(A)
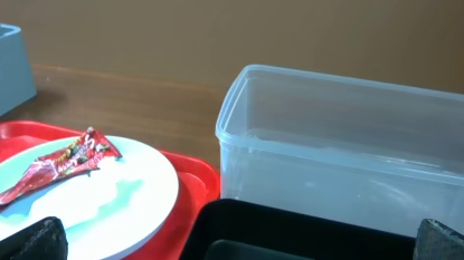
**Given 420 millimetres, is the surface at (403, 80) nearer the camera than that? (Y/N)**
N

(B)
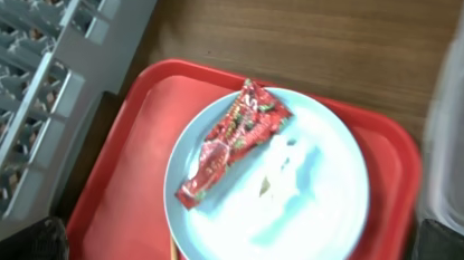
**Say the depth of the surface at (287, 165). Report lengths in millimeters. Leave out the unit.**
341

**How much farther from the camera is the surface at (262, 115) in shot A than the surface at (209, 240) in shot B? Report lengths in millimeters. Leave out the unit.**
124

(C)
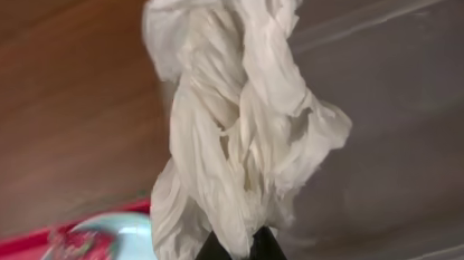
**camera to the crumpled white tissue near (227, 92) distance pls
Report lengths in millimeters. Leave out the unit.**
92

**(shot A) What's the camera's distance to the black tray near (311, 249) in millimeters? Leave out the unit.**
322

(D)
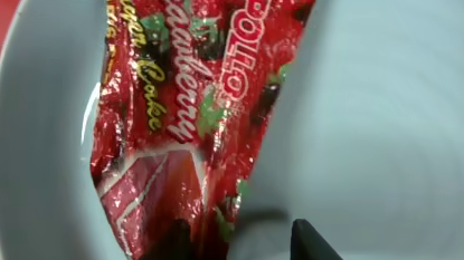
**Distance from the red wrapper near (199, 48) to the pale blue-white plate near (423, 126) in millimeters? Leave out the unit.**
60

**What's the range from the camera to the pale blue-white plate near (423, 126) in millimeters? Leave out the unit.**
91

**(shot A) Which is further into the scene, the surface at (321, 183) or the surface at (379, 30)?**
surface at (379, 30)

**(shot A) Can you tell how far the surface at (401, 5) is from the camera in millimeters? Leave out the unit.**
524

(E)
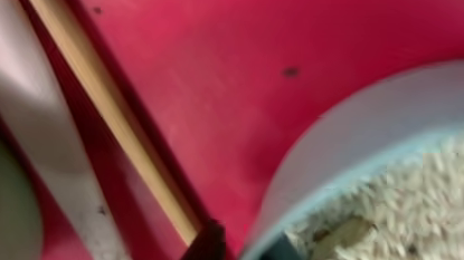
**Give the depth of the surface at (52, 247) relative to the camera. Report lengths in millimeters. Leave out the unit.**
138

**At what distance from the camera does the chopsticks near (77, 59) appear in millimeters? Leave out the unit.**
93

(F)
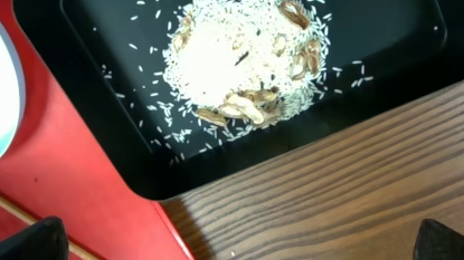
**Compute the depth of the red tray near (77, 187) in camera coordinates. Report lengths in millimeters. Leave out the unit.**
343

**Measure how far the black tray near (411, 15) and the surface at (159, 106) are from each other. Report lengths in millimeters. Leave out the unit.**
202

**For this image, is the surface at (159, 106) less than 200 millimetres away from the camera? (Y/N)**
N

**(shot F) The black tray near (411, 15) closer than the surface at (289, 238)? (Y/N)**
Y

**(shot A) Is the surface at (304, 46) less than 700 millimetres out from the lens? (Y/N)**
Y

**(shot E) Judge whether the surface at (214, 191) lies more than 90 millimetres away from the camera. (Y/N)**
Y

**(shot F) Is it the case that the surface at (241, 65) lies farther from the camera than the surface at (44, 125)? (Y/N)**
N

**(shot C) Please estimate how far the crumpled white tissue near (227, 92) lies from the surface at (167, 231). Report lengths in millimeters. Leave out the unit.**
48

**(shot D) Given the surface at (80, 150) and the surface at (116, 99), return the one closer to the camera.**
surface at (116, 99)

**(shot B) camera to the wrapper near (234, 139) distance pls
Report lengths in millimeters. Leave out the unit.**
351

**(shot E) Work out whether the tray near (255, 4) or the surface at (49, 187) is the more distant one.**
surface at (49, 187)

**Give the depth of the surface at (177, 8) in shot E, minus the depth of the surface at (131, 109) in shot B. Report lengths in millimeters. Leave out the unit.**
-312

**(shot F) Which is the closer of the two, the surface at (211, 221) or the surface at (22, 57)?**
surface at (22, 57)

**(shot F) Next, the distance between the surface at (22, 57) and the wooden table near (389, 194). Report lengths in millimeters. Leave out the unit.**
326

